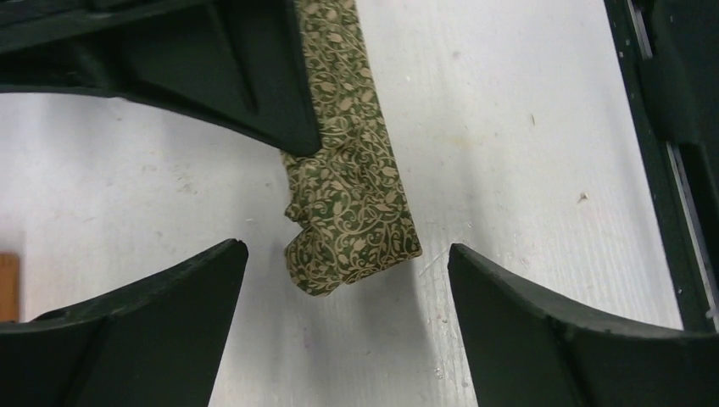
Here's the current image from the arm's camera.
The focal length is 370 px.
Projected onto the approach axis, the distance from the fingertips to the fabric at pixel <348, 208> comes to 21 mm.
